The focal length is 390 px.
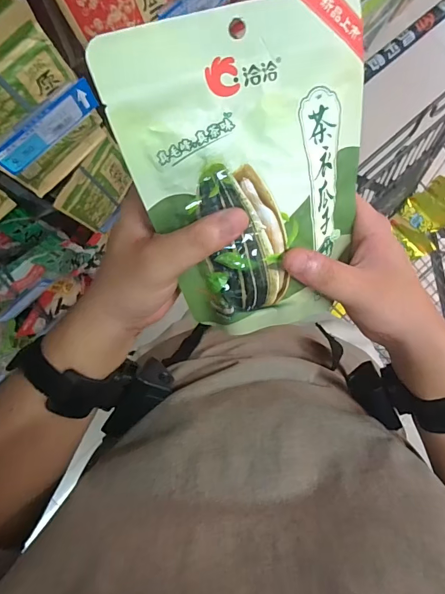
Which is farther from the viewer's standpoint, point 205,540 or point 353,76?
point 205,540

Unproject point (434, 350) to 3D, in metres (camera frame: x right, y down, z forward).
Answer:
(0.159, 0.039, 0.287)

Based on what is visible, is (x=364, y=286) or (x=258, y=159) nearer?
(x=258, y=159)

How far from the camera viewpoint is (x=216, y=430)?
13.14 inches

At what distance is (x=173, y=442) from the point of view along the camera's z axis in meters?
0.332

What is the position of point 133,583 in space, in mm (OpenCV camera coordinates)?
(-46, 149, 219)

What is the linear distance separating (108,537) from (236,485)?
91 mm

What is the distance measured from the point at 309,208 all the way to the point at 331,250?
53 millimetres

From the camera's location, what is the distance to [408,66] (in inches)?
60.91

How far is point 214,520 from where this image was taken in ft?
0.865

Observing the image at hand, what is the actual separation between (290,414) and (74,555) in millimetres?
180

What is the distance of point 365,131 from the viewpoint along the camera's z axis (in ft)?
5.665

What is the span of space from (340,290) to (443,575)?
0.163m

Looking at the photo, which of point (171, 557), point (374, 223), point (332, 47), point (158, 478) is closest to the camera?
point (332, 47)

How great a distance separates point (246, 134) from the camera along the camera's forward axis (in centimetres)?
21.7

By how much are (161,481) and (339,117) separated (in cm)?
28.2

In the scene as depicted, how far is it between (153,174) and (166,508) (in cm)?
22.0

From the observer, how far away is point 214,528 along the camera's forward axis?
0.256 m

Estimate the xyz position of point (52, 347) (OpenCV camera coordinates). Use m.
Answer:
(-0.122, 0.035, 0.296)

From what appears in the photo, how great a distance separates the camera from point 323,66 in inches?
8.30

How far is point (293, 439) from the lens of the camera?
0.320 meters

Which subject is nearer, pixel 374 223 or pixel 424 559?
pixel 424 559

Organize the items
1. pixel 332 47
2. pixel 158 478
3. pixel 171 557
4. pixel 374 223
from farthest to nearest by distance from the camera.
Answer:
pixel 158 478, pixel 374 223, pixel 171 557, pixel 332 47
